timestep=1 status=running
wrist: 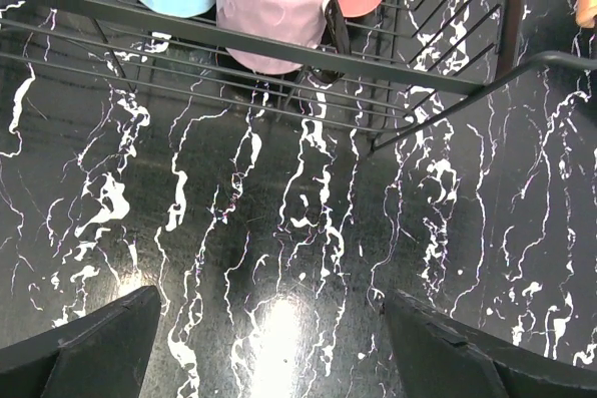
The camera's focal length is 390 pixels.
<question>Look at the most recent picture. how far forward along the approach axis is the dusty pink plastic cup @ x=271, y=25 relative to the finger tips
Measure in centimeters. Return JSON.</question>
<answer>{"result_cm": 20.7}</answer>
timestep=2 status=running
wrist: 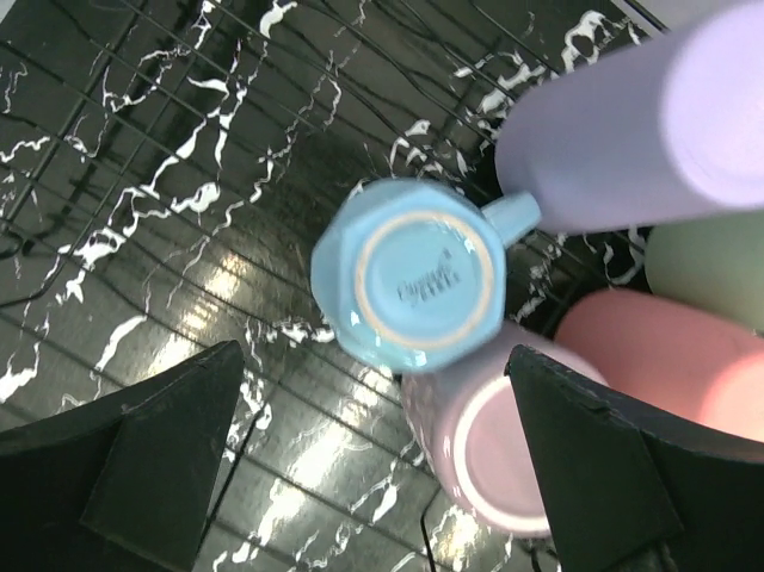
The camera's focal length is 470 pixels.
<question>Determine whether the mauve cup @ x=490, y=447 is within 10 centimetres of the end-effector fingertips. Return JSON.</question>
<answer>{"result": true}</answer>
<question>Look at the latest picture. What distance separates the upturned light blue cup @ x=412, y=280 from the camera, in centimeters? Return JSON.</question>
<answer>{"result_cm": 16.3}</answer>
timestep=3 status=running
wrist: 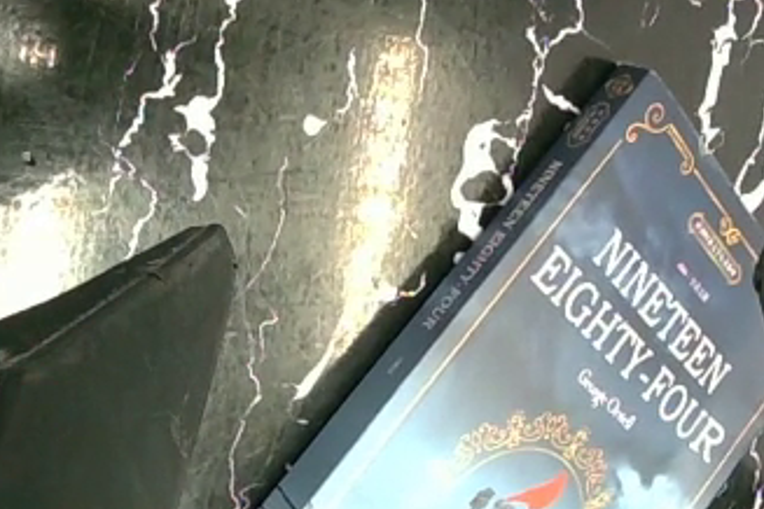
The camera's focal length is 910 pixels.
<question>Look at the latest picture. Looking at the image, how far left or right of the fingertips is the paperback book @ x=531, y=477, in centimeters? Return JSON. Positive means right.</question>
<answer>{"right_cm": 0.9}</answer>
